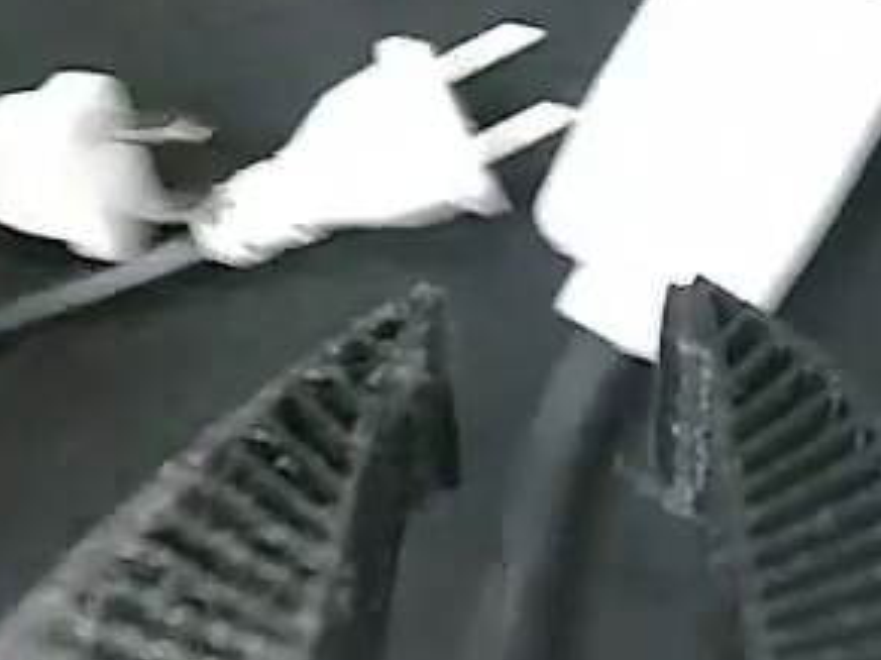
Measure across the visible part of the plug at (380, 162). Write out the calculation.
True size ~ 2.2 cm
Endpoints: (362, 71), (393, 226)
Size in pixels = sqrt((393 - 362)**2 + (226 - 71)**2) = 158 px
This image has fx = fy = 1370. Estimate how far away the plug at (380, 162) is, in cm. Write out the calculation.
Depth = focal length * true size / size in pixels = 1370 * 2.2 / 158 = 19.1 cm
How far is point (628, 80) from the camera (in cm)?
18.4
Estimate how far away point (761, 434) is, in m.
0.11
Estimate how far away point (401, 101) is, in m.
0.19
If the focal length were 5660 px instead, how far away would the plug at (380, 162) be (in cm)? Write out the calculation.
Depth = focal length * true size / size in pixels = 5660 * 2.2 / 158 = 78.8 cm
